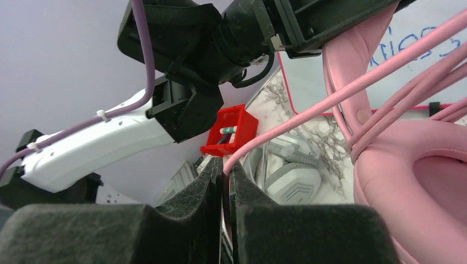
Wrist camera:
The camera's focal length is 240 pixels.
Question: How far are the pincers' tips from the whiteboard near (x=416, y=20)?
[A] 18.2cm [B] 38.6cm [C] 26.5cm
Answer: [B]

